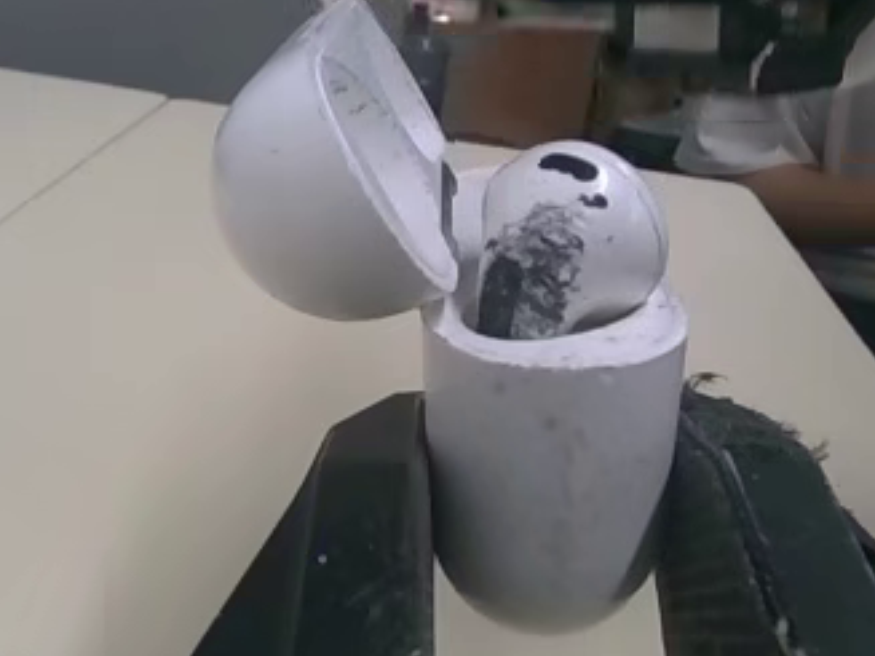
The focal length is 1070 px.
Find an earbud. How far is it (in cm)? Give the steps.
Pixel: (576, 242)
Endpoints: (485, 240), (664, 240)
Apparent size = 664 - 485 = 179 px
Physical size ~ 1.4 cm
Depth = focal length * physical size / apparent size = 1070 * 1.4 / 179 = 8.4 cm
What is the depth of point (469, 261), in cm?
8.2
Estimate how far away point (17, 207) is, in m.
0.494
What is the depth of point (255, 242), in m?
0.082
